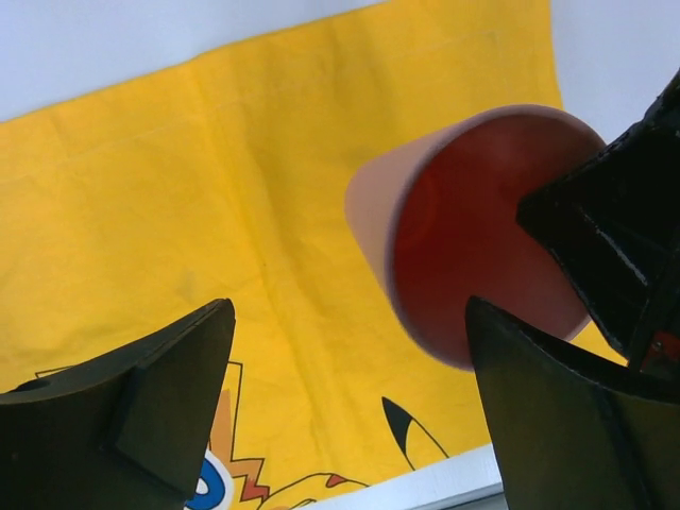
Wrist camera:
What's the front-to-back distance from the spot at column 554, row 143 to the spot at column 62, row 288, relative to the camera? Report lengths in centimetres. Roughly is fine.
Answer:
~20 cm
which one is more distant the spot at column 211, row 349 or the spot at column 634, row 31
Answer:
the spot at column 634, row 31
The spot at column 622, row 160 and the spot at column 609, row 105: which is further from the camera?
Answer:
the spot at column 609, row 105
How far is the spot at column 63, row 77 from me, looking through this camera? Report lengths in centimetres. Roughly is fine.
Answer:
~32 cm
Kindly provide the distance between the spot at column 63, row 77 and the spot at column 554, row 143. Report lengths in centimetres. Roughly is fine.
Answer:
~35 cm
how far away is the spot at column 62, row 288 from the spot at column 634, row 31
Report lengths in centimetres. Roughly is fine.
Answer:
~51 cm
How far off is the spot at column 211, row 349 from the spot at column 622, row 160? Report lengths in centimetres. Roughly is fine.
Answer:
~13 cm
